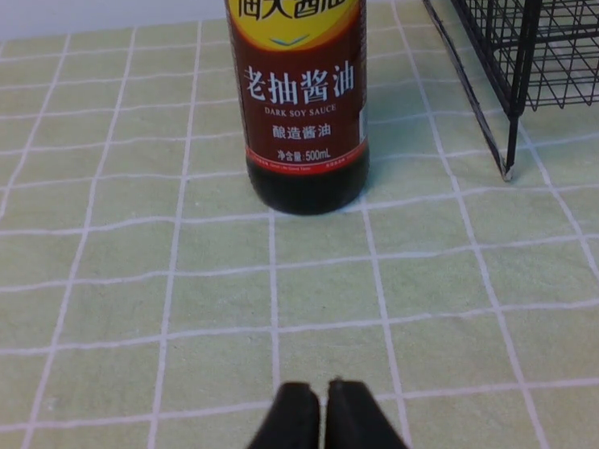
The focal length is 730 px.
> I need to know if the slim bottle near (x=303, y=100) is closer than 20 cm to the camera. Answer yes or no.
no
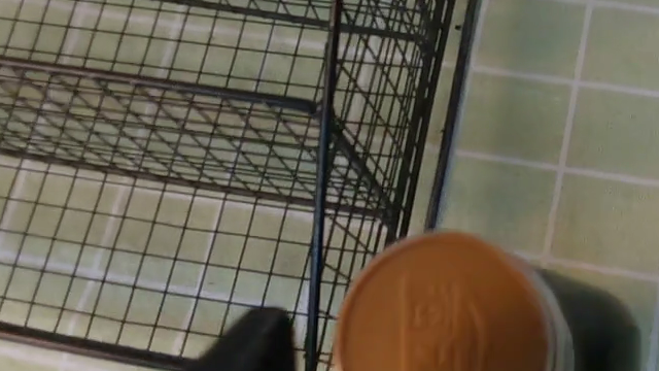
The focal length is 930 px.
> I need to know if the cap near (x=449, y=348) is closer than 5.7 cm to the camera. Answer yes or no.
no
